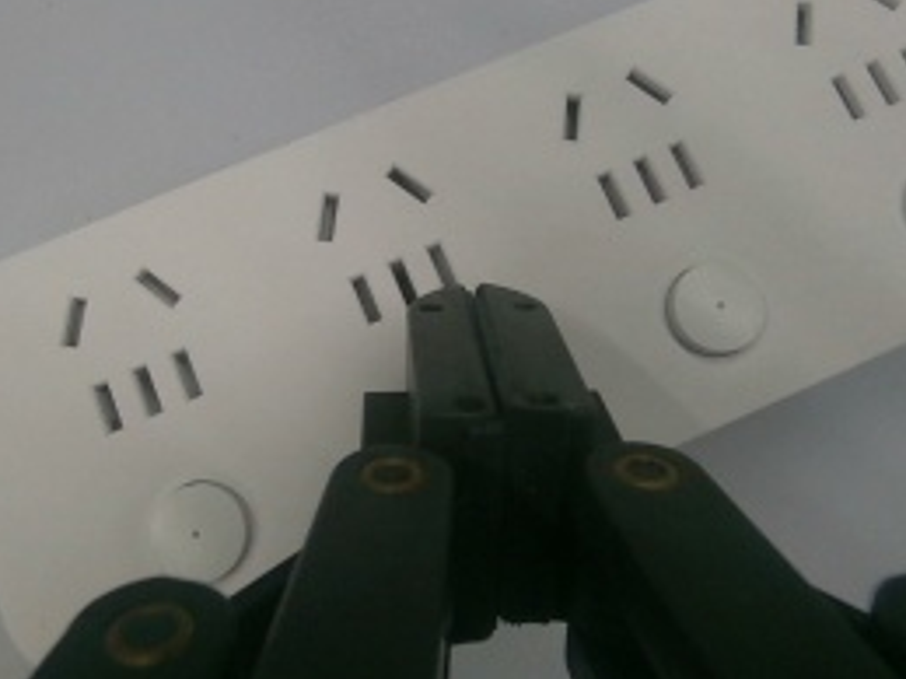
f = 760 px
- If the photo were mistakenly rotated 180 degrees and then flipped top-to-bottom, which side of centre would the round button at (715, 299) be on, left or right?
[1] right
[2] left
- [2]
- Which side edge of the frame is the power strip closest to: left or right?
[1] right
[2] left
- [1]
